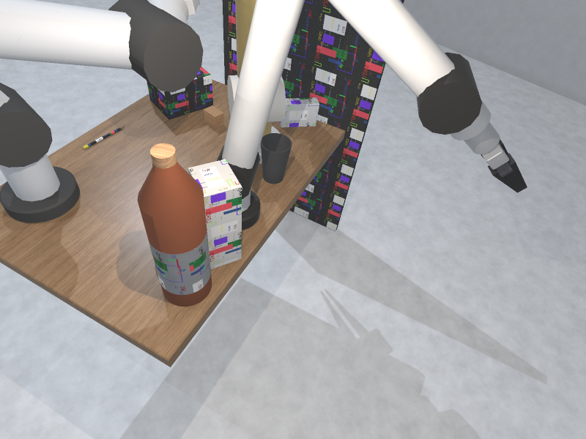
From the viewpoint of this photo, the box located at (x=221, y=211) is 25.0 inches away.
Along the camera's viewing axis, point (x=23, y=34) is 20.3 inches out.
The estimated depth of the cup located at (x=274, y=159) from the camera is 33.3 inches.
